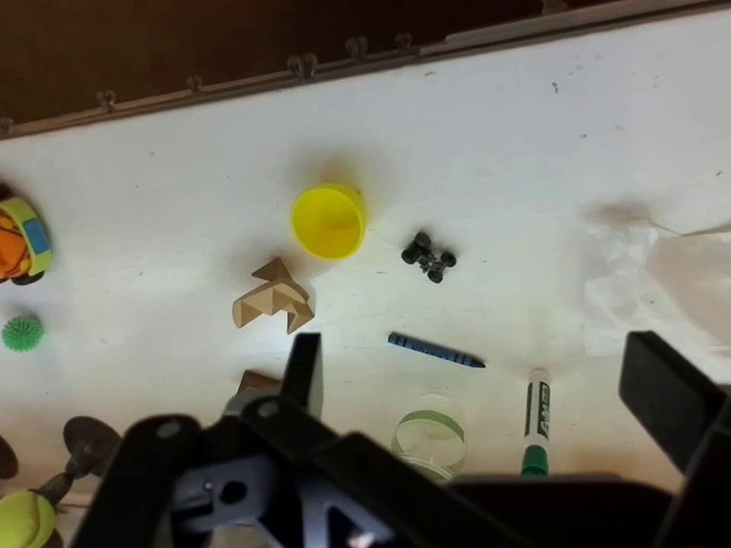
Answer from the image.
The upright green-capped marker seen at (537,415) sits 17 inches from the camera.
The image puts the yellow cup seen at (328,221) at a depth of 17 inches.
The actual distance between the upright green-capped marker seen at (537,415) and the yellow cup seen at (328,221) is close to 9 inches.
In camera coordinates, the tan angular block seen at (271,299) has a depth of 18 inches.
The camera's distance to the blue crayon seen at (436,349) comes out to 19 inches.
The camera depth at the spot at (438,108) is 16 inches.
